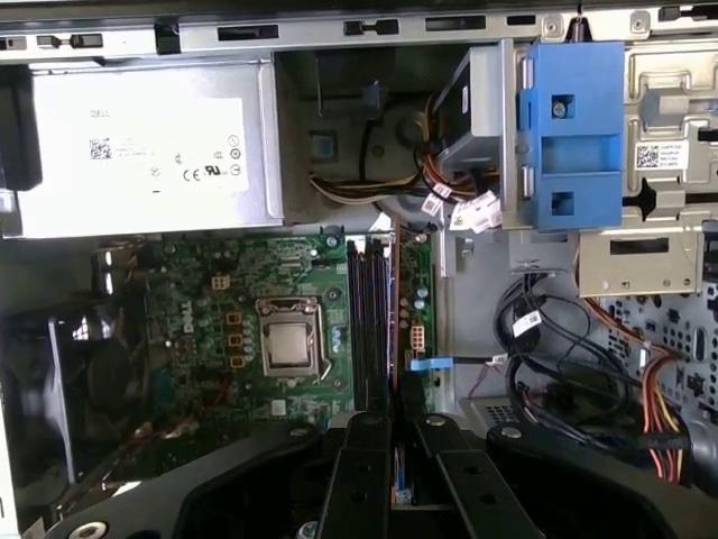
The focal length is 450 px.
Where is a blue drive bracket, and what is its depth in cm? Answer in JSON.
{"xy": [572, 109], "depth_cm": 20.0}
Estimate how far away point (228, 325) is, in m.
0.37
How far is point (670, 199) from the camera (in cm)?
20.7
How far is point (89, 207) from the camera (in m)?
0.21
